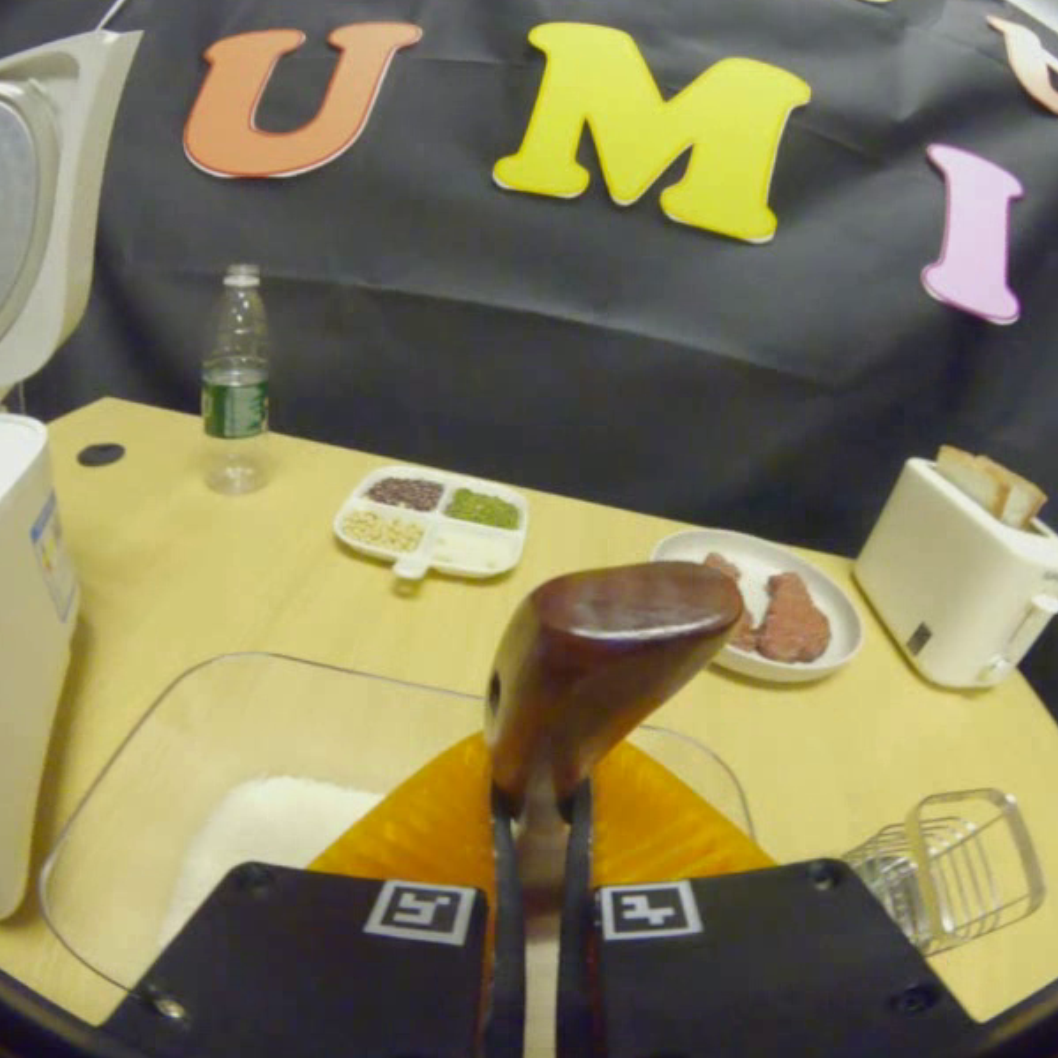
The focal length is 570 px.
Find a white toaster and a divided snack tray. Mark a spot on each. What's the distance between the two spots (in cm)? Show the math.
White toaster: at (965, 567), depth ≈ 36.9 cm
Divided snack tray: at (431, 523), depth ≈ 47.6 cm
Difference across the image ≈ 44.7 cm
Depth difference = 47.6 - 36.9 = 10.7 cm
Distance = √(difference across the image² + depth difference²) = √(44.7² + 10.7²) = 46.0 cm
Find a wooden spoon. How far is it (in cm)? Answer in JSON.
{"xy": [608, 638], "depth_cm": 7.3}
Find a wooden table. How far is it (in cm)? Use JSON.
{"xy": [188, 567], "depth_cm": 36.0}
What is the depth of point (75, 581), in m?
0.232
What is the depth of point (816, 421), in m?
0.669
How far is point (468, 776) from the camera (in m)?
0.112
